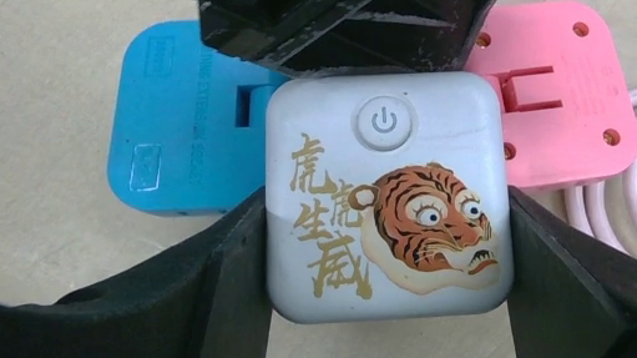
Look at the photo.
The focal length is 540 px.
required jaw opening for the glossy tiger-printed white charger cube (metres) ... 0.054
the glossy tiger-printed white charger cube distance from viewpoint (metres) ... 0.122
